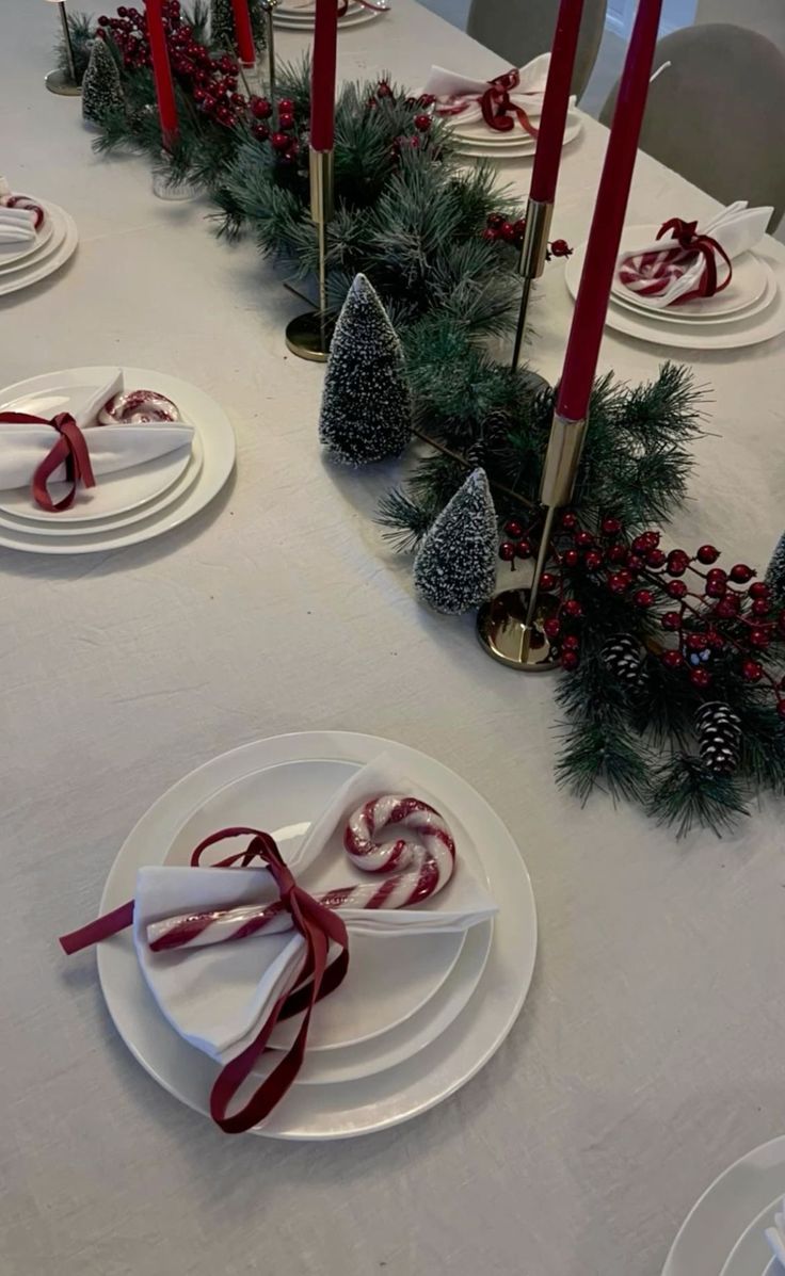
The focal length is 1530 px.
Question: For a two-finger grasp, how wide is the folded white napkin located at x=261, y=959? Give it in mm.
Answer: 111 mm

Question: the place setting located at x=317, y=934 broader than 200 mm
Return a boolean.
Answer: true

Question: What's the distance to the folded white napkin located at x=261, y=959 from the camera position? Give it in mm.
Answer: 910 mm

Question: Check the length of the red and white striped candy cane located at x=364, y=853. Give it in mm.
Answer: 200 mm

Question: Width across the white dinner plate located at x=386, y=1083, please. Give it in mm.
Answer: 263 mm

